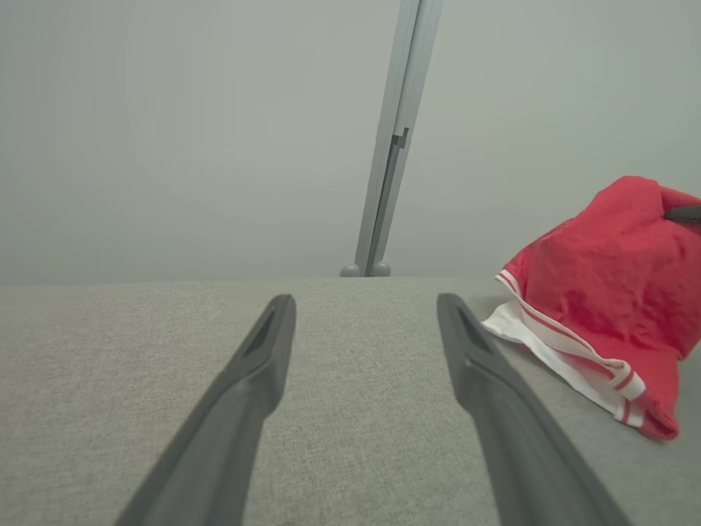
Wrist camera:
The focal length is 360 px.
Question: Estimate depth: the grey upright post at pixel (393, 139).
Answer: 64.5 cm

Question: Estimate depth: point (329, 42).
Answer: 53.2 cm

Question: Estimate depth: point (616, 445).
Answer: 22.3 cm

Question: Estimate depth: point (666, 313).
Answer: 27.6 cm

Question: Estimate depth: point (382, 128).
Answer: 62.0 cm

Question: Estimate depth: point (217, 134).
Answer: 54.6 cm

